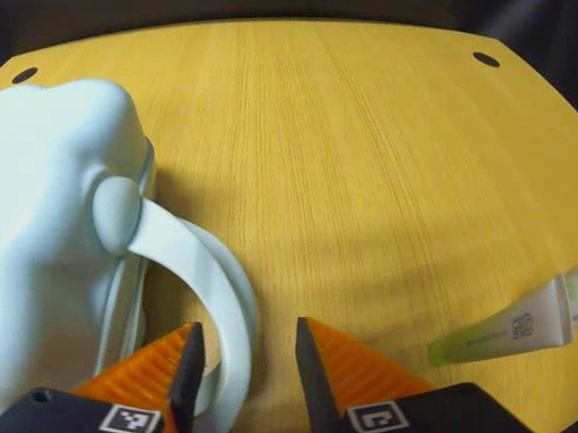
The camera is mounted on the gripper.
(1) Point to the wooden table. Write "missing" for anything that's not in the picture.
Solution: (372,162)
